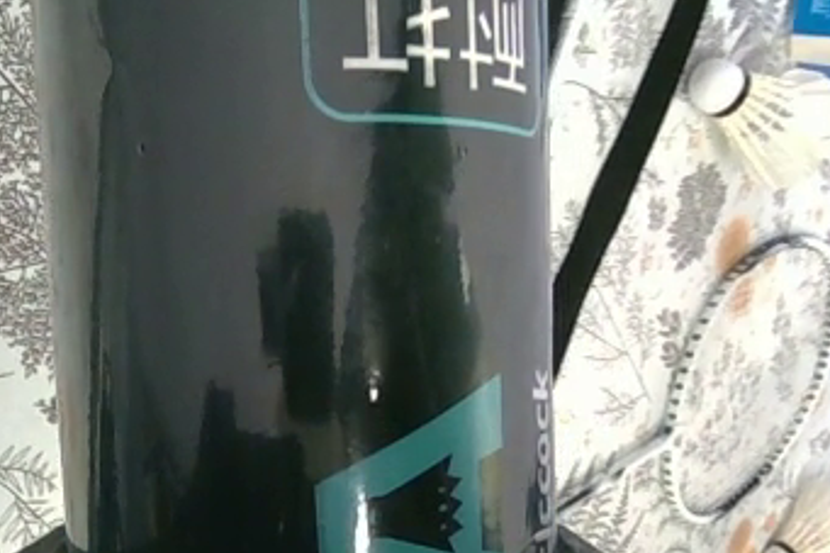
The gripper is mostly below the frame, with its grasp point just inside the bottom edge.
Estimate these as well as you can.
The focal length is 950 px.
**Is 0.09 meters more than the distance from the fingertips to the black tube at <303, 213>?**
Yes

